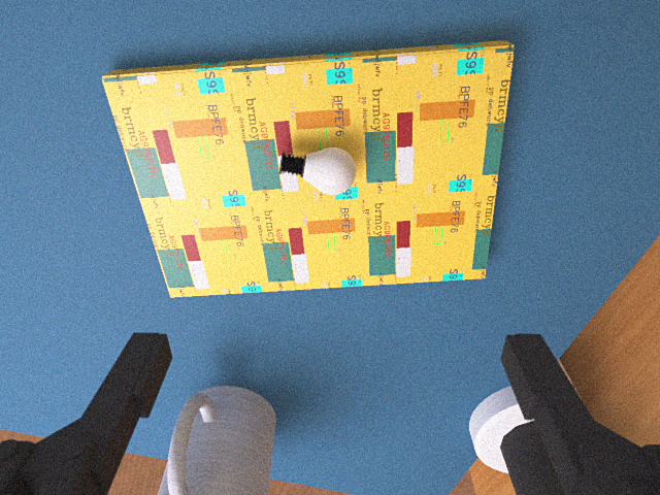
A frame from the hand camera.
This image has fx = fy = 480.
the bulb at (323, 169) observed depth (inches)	9
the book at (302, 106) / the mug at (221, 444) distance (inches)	9
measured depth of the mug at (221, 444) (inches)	12
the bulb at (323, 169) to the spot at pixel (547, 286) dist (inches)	7
